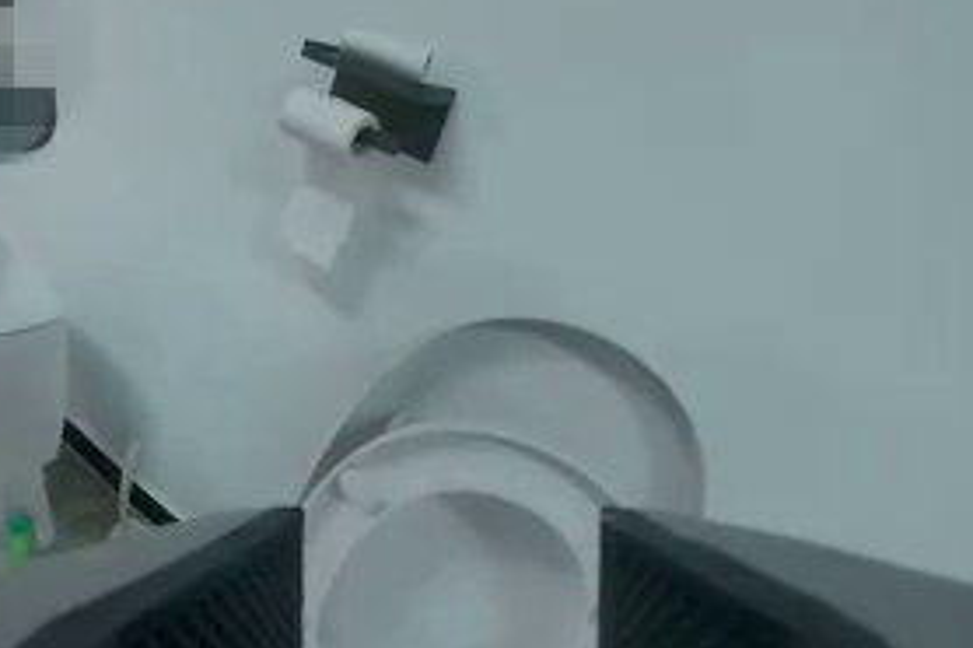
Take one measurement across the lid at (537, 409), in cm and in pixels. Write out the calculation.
Actual span ≈ 28.7 cm
Edge pixels: (366, 395), (690, 423)
Span in pixels = √((690 - 366)² + (423 - 395)²) = 325 px
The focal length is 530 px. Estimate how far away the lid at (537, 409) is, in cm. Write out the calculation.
Distance from the camera = focal length × actual span / span in pixels = 530 × 28.7 / 325 = 46.8 cm
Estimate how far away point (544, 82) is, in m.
0.57
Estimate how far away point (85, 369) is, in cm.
103.2
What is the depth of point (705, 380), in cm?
56.0
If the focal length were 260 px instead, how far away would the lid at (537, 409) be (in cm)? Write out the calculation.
Distance from the camera = focal length × actual span / span in pixels = 260 × 28.7 / 325 = 23.0 cm
